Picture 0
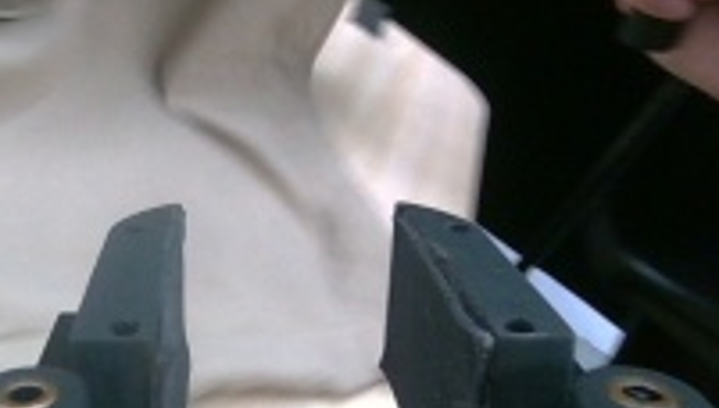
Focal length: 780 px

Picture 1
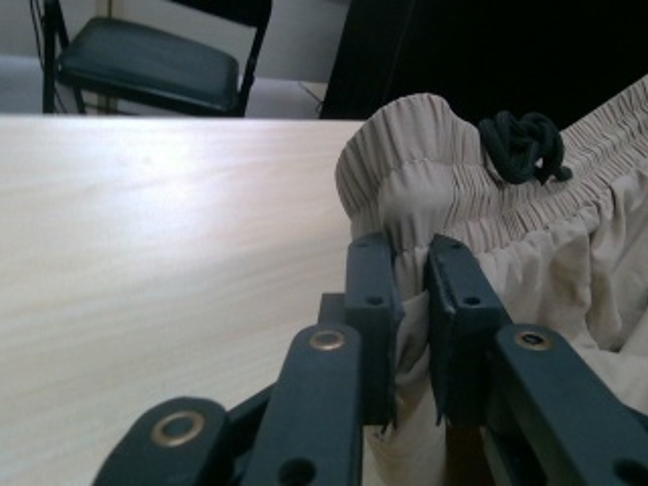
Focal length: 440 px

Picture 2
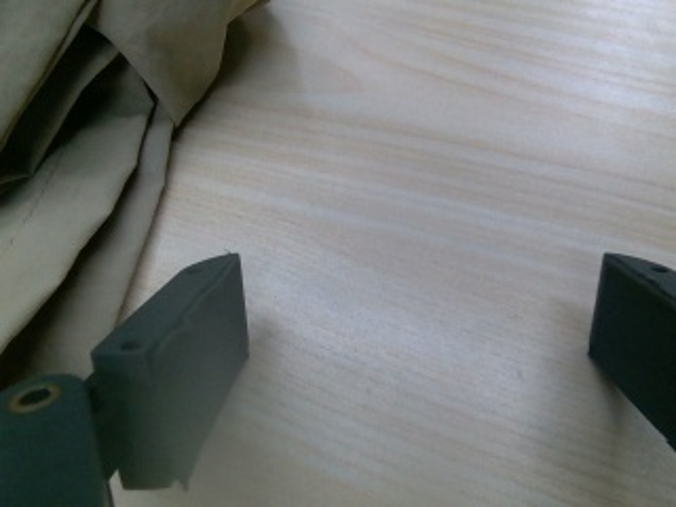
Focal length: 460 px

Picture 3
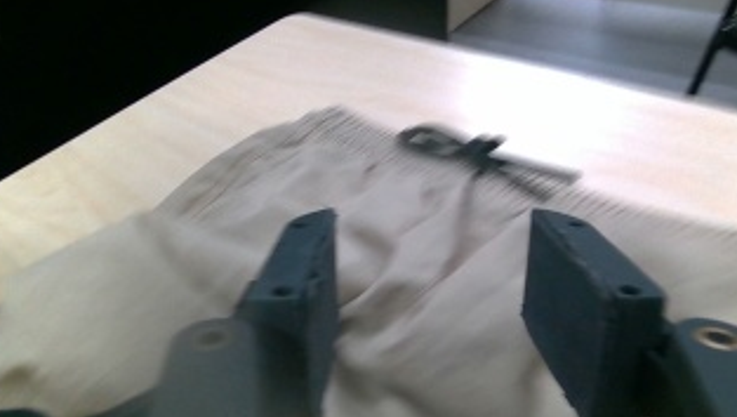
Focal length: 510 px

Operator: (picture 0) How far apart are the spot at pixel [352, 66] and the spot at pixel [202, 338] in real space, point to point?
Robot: 231 mm.
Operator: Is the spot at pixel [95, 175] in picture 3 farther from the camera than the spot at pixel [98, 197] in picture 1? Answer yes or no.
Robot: Yes.
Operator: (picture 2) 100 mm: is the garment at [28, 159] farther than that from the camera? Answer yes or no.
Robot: Yes.
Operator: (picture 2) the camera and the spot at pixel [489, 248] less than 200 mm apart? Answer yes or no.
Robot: Yes.
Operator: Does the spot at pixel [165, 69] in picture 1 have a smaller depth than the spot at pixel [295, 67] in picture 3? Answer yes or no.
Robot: No.
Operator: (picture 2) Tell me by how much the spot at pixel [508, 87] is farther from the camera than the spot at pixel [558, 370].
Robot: 43 mm.
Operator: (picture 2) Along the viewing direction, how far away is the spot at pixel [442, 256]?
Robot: 116 mm.
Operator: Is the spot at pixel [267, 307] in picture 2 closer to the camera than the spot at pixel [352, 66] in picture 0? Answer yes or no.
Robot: Yes.
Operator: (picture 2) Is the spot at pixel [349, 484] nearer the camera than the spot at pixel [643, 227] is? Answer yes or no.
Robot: Yes.
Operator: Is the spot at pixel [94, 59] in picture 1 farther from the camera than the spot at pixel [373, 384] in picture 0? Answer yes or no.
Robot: Yes.
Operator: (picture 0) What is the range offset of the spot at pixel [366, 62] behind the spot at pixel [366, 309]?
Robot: 153 mm.
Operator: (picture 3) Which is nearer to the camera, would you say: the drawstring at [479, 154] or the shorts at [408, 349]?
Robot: The shorts.
